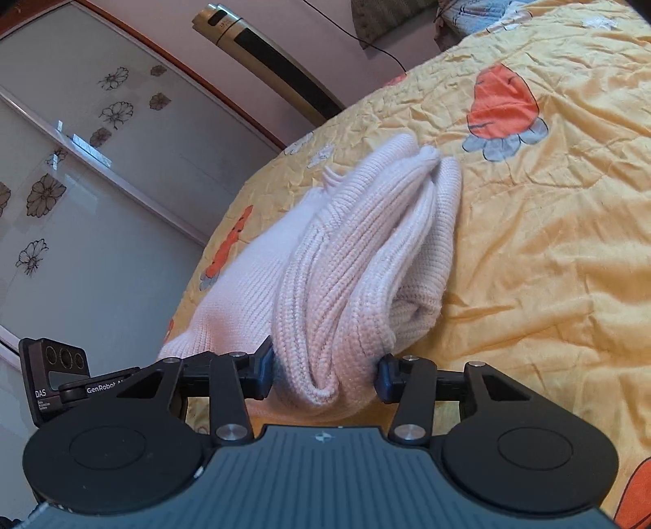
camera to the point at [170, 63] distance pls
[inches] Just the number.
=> 47.0
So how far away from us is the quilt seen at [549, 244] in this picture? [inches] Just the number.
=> 6.3
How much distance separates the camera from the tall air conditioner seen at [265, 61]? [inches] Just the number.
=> 31.7
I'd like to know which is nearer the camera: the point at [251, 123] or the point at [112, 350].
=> point at [112, 350]
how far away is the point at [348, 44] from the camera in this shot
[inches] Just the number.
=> 41.9
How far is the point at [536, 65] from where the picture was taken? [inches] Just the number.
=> 9.6
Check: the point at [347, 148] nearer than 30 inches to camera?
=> yes
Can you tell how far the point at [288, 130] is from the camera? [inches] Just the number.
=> 61.2
